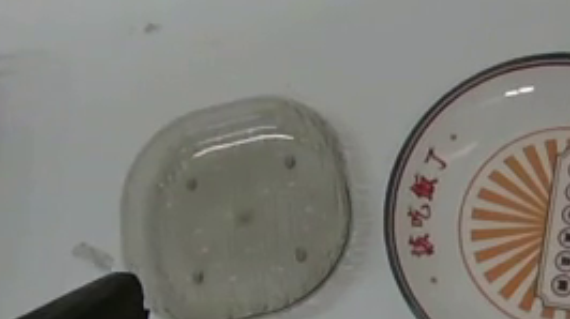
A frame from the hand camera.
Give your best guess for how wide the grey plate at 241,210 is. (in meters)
0.15 meters
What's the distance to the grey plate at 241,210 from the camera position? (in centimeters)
52 centimeters
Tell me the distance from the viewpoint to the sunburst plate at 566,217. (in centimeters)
49 centimeters
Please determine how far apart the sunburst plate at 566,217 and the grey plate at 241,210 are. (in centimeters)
20 centimeters
